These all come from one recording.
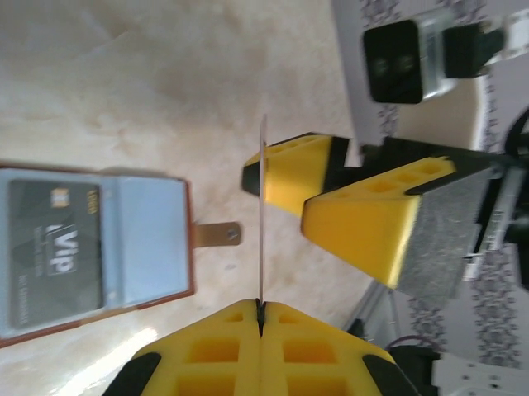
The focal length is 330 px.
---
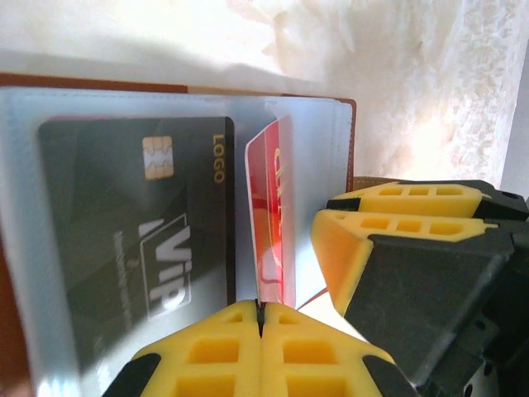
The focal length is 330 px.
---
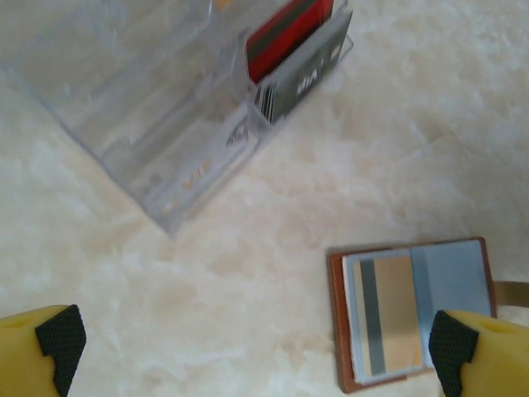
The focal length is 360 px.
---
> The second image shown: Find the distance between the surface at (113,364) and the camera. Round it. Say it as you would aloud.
four inches
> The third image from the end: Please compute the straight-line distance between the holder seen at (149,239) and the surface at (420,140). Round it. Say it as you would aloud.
eight inches
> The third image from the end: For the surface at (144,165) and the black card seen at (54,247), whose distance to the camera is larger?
the surface at (144,165)
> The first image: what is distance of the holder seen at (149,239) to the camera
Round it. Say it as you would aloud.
ten inches
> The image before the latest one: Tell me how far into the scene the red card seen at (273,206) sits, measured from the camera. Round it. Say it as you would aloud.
five inches
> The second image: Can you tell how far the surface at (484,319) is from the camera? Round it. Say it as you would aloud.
four inches
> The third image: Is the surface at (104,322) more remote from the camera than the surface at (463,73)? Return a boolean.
false
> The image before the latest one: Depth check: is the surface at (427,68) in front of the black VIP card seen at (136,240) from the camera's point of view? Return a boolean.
false
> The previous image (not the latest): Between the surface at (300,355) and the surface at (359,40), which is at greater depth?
the surface at (359,40)
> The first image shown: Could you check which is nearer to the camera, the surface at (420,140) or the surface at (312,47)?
the surface at (420,140)
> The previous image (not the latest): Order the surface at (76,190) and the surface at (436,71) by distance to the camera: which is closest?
the surface at (76,190)
